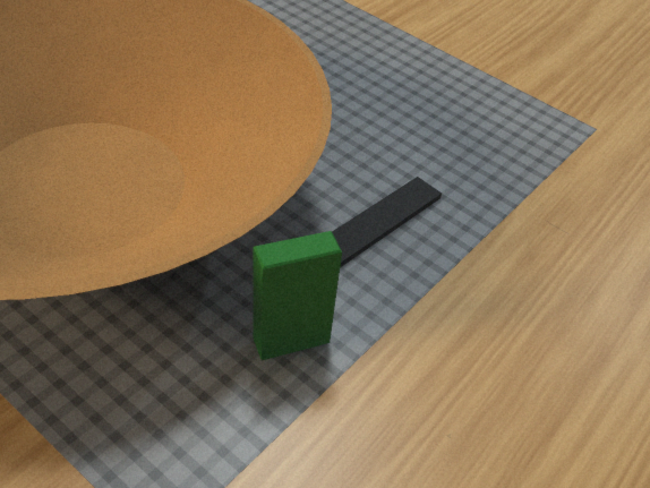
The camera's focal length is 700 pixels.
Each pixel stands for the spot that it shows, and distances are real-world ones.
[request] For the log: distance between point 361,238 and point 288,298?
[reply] about 0.09 m
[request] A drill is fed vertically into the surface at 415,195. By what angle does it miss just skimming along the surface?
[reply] about 90°
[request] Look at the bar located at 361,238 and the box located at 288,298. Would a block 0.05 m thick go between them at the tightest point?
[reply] no
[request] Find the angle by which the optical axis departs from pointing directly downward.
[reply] about 44°
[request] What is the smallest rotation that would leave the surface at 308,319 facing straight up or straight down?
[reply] about 90°
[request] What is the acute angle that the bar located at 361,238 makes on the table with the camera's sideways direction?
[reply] about 44°
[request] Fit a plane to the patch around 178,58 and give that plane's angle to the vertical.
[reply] about 51°
